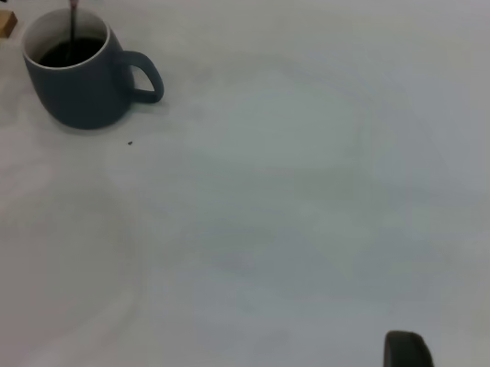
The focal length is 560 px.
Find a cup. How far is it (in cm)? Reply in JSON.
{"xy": [86, 95], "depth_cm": 55.2}
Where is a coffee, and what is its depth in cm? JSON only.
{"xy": [66, 55], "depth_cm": 59.0}
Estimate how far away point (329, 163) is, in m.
0.58
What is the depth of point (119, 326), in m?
0.48
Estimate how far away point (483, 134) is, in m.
0.60
